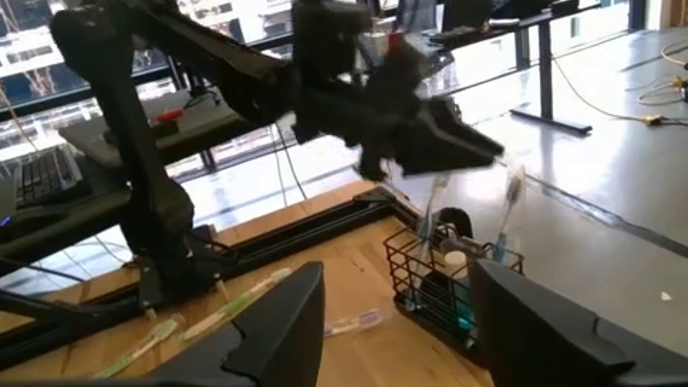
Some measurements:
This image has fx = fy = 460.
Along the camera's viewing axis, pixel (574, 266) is 1885 millimeters out.
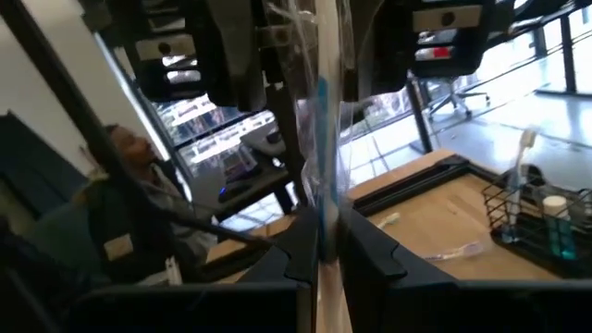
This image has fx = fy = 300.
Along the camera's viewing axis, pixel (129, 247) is 733 millimeters out.
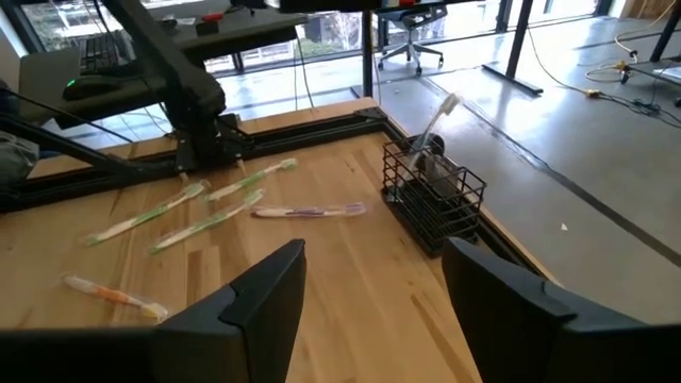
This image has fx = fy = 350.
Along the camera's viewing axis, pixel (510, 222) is 1740 millimeters out.
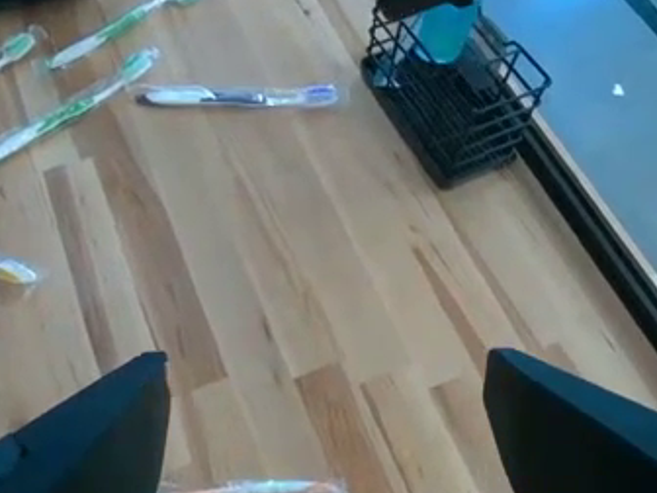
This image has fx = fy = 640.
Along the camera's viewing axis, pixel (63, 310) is 476 millimeters out.
